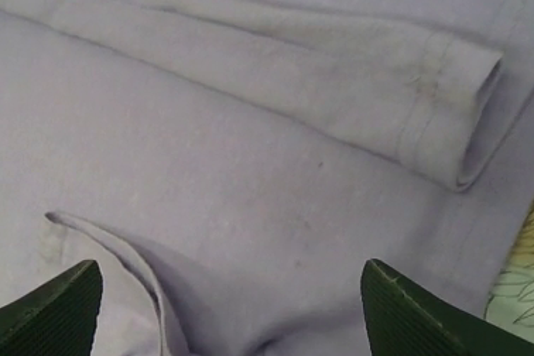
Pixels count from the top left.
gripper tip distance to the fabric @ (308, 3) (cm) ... 11
